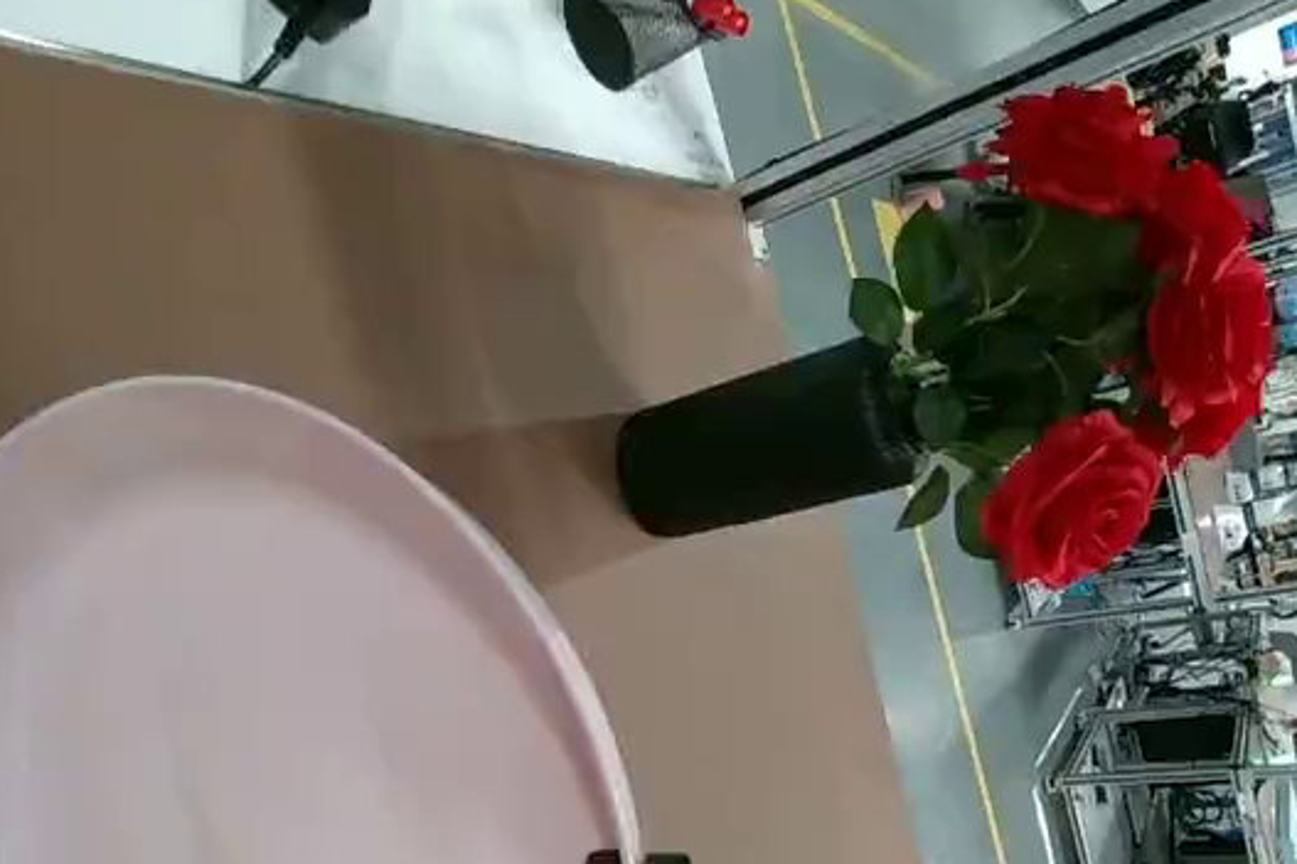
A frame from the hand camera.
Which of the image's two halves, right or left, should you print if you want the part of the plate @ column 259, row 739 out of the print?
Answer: right
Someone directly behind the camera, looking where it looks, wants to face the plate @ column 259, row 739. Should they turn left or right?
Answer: left
